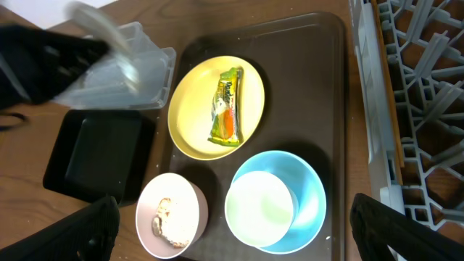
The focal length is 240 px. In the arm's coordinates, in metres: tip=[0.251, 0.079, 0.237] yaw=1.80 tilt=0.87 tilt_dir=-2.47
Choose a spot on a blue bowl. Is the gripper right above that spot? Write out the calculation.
Blue bowl: at (278, 162)
Going straight down, the gripper lands at: (314, 212)
Offset right in the picture ~ -0.039 m
Offset up in the picture ~ 0.063 m
Picture right, in the arm's axes = (cos(yaw), sin(yaw)) = (cos(1.80), sin(1.80)) = (-0.227, 0.974)
Picture up, in the arm's axes = (-sin(yaw), cos(yaw)) = (-0.974, -0.227)
Move = offset right * picture right + offset up * picture up = -0.039 * (-0.227, 0.974) + 0.063 * (-0.974, -0.227) = (-0.053, -0.052) m
Goal = tip + move = (0.251, 0.079) + (-0.053, -0.052) = (0.198, 0.027) m
Length of the move = sqrt((-0.053)**2 + (-0.052)**2) = 0.074 m
Lined up (within 0.02 m)? 0.074 >= 0.02, so no
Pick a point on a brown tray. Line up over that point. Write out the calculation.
Brown tray: at (291, 47)
Going straight down, the gripper lands at: (314, 212)
Offset right in the picture ~ -0.010 m
Offset up in the picture ~ 0.253 m
Picture right, in the arm's axes = (cos(yaw), sin(yaw)) = (cos(1.80), sin(1.80)) = (-0.227, 0.974)
Picture up, in the arm's axes = (-sin(yaw), cos(yaw)) = (-0.974, -0.227)
Move = offset right * picture right + offset up * picture up = -0.010 * (-0.227, 0.974) + 0.253 * (-0.974, -0.227) = (-0.244, -0.067) m
Goal = tip + move = (0.251, 0.079) + (-0.244, -0.067) = (0.007, 0.012) m
Length of the move = sqrt((-0.244)**2 + (-0.067)**2) = 0.253 m
Lined up before the move (within 0.02 m)? 0.253 >= 0.02, so no
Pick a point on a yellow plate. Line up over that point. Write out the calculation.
Yellow plate: at (189, 116)
Going straight down, the gripper lands at: (314, 212)
Offset right in the picture ~ -0.202 m
Offset up in the picture ~ 0.165 m
Picture right, in the arm's axes = (cos(yaw), sin(yaw)) = (cos(1.80), sin(1.80)) = (-0.227, 0.974)
Picture up, in the arm's axes = (-sin(yaw), cos(yaw)) = (-0.974, -0.227)
Move = offset right * picture right + offset up * picture up = -0.202 * (-0.227, 0.974) + 0.165 * (-0.974, -0.227) = (-0.115, -0.234) m
Goal = tip + move = (0.251, 0.079) + (-0.115, -0.234) = (0.136, -0.155) m
Length of the move = sqrt((-0.115)**2 + (-0.234)**2) = 0.261 m
Lined up before the move (within 0.02 m)? 0.261 >= 0.02, so no
